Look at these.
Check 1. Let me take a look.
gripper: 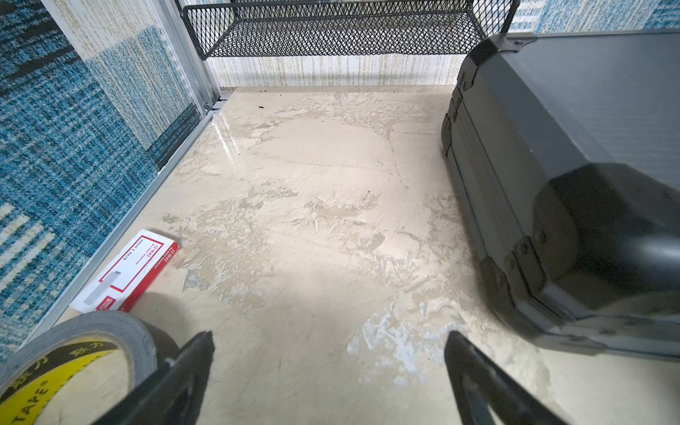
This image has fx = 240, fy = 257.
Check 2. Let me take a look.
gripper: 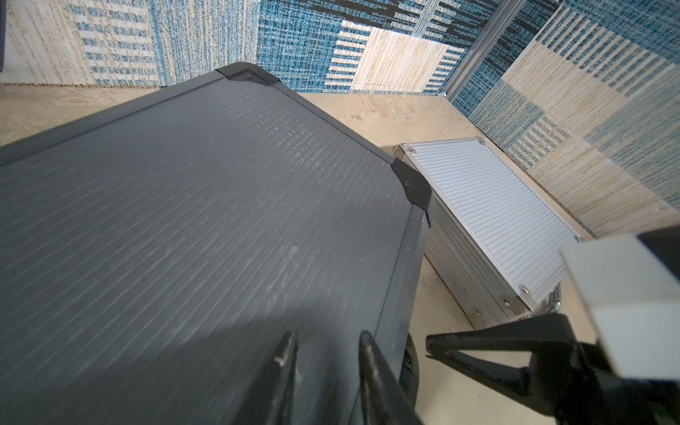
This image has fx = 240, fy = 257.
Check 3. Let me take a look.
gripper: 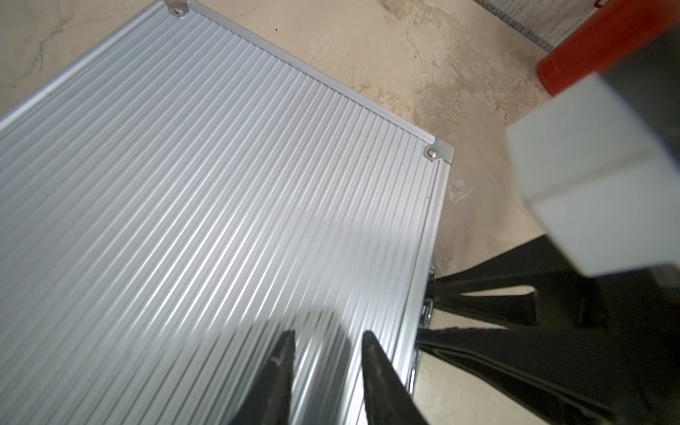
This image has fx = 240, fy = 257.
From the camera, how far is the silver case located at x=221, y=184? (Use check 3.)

The camera is 4.5 inches from the silver case located at x=221, y=184.

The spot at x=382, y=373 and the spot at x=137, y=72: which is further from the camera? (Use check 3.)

Probably the spot at x=137, y=72.

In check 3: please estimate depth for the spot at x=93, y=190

I'd say 4.0 inches.

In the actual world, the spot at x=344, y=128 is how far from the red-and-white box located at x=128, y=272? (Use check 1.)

I get 10.4 inches.

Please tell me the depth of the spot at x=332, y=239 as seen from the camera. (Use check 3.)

It's 4.6 inches away.

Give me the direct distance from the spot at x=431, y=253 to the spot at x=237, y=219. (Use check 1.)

Somewhere around 7.0 inches.

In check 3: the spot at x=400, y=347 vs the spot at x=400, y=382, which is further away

The spot at x=400, y=347 is deeper.

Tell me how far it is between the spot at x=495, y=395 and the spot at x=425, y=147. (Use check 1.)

I'd say 9.7 inches.

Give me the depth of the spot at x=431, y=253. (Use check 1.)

Roughly 7.6 inches from the viewpoint.

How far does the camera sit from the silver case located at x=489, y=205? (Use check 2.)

10.8 inches, roughly.

